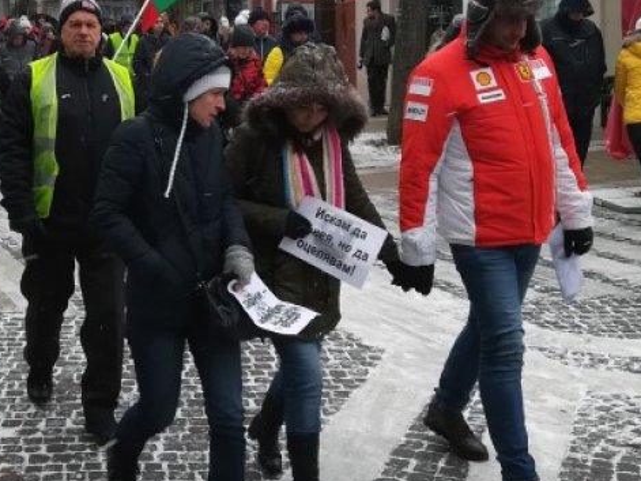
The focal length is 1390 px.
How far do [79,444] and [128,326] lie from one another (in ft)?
4.25

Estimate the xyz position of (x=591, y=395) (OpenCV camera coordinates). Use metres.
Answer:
(1.29, 0.74, 6.68)

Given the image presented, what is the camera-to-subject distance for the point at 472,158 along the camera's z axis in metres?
5.03

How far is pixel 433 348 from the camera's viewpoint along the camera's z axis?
25.0 feet

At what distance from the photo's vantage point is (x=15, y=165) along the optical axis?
19.1ft

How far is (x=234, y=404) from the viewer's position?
4.72m

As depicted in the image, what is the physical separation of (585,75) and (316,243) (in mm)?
7147

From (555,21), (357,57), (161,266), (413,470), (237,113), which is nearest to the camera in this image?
(161,266)

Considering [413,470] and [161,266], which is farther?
[413,470]

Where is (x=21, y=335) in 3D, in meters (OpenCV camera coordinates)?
(-1.71, 0.54, 7.91)

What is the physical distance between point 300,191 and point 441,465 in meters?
1.40

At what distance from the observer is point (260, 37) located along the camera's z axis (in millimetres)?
14717

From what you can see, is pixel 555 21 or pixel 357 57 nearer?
pixel 555 21

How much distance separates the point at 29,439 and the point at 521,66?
2.65 meters

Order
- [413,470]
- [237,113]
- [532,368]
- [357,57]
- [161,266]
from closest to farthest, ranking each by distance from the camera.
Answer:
[161,266]
[413,470]
[532,368]
[237,113]
[357,57]

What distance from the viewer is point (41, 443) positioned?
5935mm

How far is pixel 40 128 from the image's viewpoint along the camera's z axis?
5.87m

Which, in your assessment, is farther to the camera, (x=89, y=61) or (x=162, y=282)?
(x=89, y=61)

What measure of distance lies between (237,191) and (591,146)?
43.1ft

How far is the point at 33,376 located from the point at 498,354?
253 centimetres

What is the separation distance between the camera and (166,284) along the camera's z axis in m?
4.66

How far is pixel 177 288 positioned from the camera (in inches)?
184

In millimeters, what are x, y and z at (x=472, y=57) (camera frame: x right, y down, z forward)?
(544, -651, 4998)
